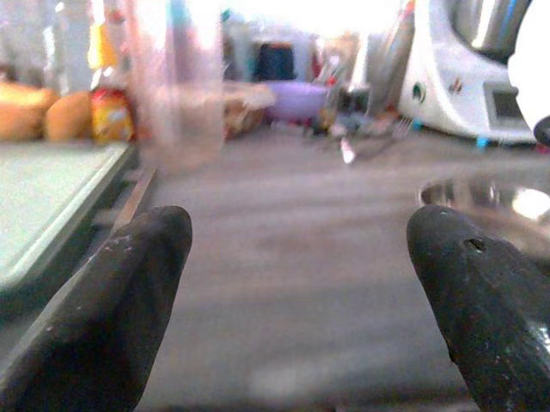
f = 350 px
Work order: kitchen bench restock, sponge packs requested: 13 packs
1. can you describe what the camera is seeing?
A blurry view between two black gripper fingers of a dark wood-look surface, with a tall clear container, a purple bowl-like item, a white appliance and assorted clutter toward the back.
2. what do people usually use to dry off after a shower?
a towel
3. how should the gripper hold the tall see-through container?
Gently around the sides, keeping it upright.
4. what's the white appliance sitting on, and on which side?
It's sitting on the dark surface, toward the back on the right.
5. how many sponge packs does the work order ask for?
It asks for 13 packs.
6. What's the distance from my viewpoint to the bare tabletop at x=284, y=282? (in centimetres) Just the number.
23.0
